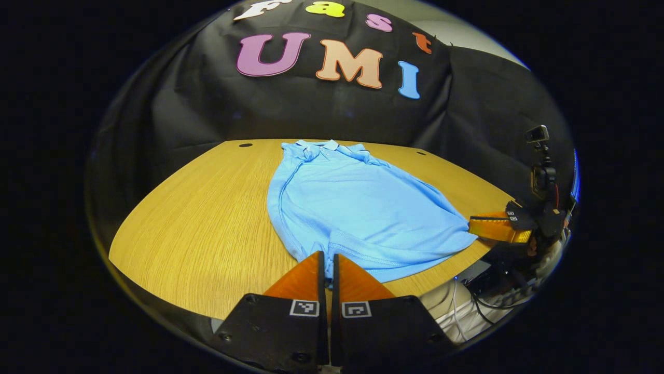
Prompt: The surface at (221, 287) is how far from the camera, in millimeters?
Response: 101 millimeters

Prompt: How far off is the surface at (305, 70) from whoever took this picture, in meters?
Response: 0.518 meters

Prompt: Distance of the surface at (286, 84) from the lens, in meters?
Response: 0.537 meters

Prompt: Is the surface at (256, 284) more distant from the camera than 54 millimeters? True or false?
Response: True

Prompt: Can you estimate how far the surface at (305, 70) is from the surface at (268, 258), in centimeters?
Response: 75.7 centimeters

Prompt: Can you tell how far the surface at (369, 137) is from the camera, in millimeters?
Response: 771 millimeters

